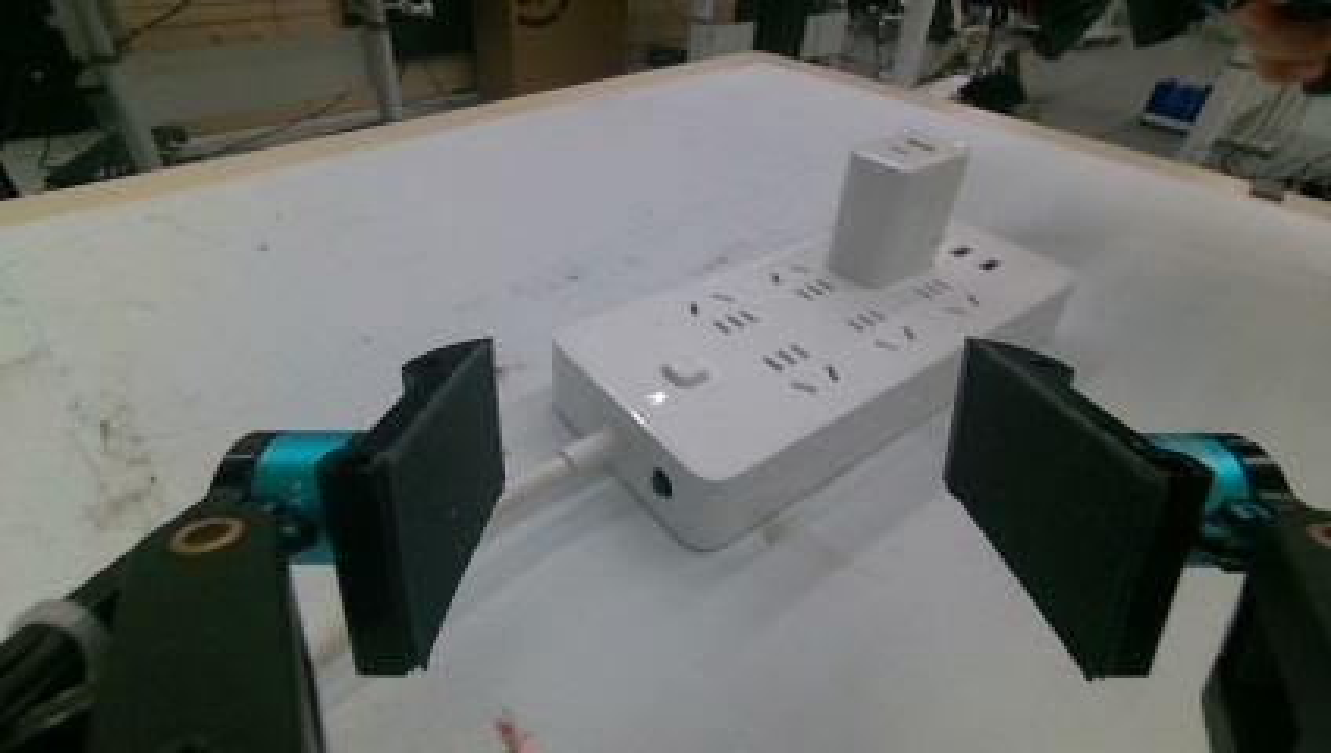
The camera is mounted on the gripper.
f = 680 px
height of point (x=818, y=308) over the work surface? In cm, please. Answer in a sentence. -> Relative to the work surface, the height of point (x=818, y=308) is 3.0 cm.
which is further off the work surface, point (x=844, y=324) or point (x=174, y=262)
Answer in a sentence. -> The one that's higher is point (x=844, y=324).
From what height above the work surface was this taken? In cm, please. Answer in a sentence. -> The lens's height over the work surface is 16.2 cm.
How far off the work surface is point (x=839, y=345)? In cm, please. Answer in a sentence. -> Point (x=839, y=345) is 3.0 cm above the work surface.
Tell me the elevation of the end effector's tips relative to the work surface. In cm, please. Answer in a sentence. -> The fingertips are 8.8 cm off the work surface.
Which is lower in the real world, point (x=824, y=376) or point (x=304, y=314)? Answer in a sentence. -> Of point (x=824, y=376) and point (x=304, y=314), point (x=304, y=314) is lower.
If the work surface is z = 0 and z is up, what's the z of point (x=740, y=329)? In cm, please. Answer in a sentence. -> Measured up from the work surface, point (x=740, y=329) is at 3.0 cm.
